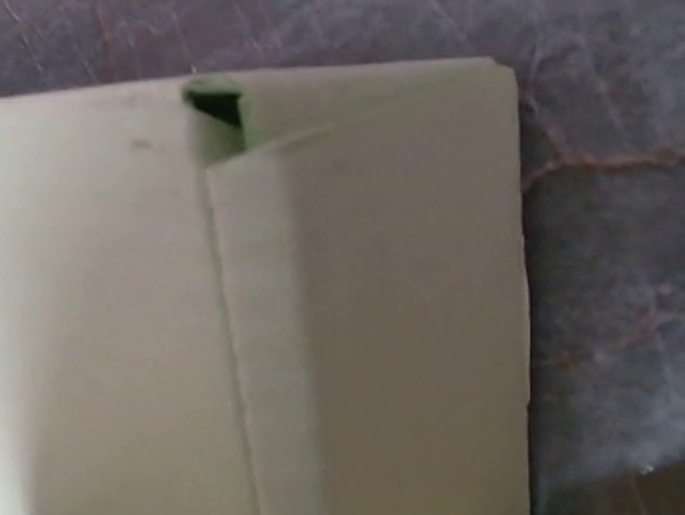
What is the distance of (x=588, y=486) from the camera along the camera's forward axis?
91 mm

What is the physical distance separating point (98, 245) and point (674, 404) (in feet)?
0.197

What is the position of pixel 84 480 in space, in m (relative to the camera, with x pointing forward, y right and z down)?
(0.083, -0.029, 0.025)

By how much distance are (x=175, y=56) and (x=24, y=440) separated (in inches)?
2.23

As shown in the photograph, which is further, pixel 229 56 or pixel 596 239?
pixel 229 56

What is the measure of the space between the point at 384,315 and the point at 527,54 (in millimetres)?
33

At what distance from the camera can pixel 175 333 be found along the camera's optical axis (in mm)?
66

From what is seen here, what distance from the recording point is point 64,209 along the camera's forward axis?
0.071m

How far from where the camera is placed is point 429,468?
0.074m

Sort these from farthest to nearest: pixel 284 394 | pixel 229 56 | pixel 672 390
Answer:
pixel 229 56 > pixel 672 390 > pixel 284 394

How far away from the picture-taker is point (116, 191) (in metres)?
0.066

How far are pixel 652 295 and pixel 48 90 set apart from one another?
0.324 ft

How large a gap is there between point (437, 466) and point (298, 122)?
0.037 metres

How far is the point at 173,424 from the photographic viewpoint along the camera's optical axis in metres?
0.070

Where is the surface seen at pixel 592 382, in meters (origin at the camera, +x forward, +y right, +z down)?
(0.087, 0.027, 0.014)

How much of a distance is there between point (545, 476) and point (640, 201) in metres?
0.035

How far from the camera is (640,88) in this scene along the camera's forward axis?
7.7 centimetres

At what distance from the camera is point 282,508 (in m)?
0.065

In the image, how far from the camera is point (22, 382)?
3.35 inches

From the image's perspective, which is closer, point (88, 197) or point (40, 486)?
point (88, 197)

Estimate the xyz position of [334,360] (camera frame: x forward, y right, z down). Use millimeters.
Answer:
(62, -1, 8)

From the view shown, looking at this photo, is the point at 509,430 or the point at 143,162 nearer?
the point at 143,162

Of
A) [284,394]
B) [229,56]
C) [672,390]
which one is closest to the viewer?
[284,394]
